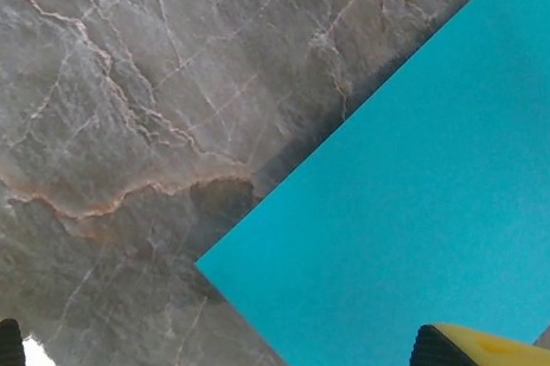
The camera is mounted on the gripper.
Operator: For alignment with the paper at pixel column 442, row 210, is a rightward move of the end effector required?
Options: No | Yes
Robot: Yes
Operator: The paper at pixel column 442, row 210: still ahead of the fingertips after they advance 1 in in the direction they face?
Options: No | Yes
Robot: Yes
